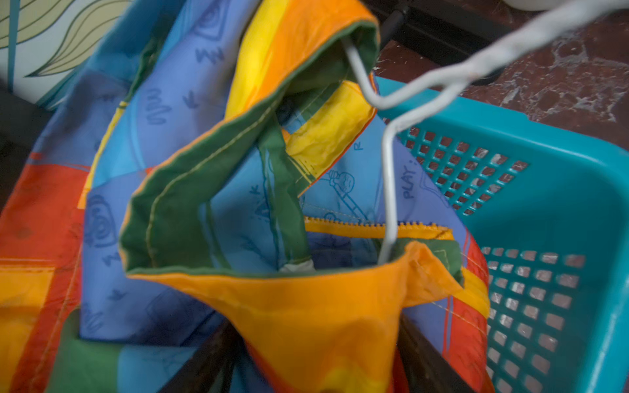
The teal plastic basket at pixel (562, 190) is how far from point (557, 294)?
Roughly 5.4 centimetres

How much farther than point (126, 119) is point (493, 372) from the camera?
Roughly 5.0 centimetres

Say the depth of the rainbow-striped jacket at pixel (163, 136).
Roughly 8.2 centimetres

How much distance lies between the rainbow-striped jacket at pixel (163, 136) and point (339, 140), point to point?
Roughly 7.8 centimetres

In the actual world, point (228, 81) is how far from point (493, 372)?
Roughly 20.5 centimetres

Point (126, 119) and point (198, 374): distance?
Roughly 8.6 centimetres

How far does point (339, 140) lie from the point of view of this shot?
Roughly 11.6 centimetres

